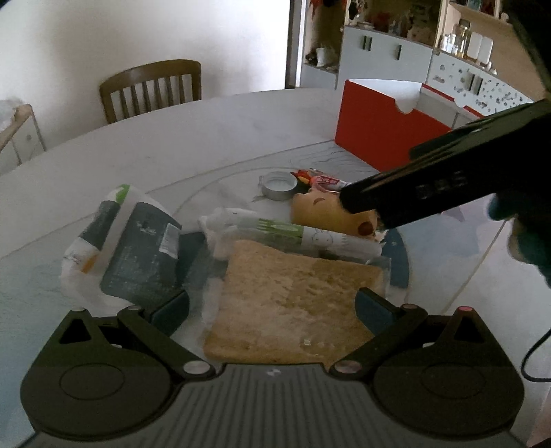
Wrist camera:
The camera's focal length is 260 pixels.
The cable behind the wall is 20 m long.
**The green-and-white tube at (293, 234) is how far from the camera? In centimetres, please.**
The estimated depth of the green-and-white tube at (293, 234) from the camera is 19.8 cm.

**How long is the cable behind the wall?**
20 m

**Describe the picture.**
Black gripper parts reach over a white table holding a brown packet, a pale tube, a dark and white pack, a red box and a few smaller items, with a wooden chair and cabinets behind.

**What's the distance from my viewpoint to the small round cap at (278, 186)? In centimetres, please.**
The small round cap at (278, 186) lies at roughly 29.3 cm from the camera.

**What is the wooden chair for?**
It is normally used for sitting on.

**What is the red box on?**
The red box is on the white table.

